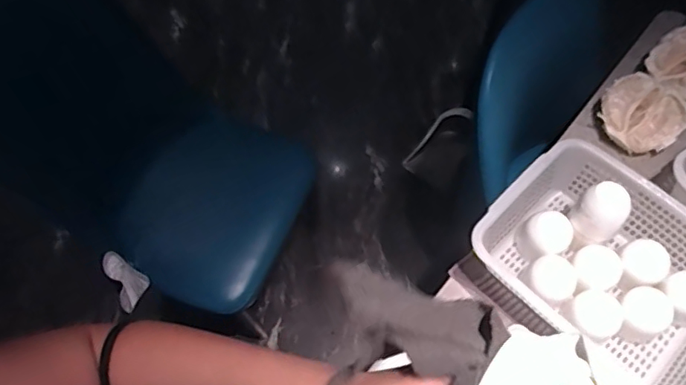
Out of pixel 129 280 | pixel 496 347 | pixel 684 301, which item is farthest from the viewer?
pixel 684 301

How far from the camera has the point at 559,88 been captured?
112.7 cm

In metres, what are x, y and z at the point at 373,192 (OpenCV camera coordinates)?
(0.098, -0.001, 1.792)

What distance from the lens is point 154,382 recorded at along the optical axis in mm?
392

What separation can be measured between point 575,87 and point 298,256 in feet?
3.152

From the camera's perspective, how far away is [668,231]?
836mm

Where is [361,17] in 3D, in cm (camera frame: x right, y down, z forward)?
(7.1, -65.5, 205.5)

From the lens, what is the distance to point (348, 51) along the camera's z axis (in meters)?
2.001

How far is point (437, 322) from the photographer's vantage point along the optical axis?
331 mm

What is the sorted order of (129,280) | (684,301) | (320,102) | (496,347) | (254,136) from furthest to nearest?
(320,102), (254,136), (684,301), (129,280), (496,347)

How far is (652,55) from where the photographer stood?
100.4 centimetres

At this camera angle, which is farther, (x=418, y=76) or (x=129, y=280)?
(x=418, y=76)

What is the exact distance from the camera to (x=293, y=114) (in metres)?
1.752

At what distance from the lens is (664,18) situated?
1095 mm

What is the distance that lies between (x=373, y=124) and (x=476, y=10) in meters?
0.557

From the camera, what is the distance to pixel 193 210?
1.332m

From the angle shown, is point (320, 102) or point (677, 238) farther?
point (320, 102)

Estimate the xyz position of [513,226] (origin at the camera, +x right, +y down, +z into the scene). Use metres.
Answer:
(0.272, 0.054, 0.877)

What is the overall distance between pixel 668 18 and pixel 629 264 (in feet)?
1.838

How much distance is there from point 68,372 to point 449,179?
1.504 metres

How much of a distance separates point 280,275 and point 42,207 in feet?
2.820

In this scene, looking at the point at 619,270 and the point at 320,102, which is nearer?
the point at 619,270

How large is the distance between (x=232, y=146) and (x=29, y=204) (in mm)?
906
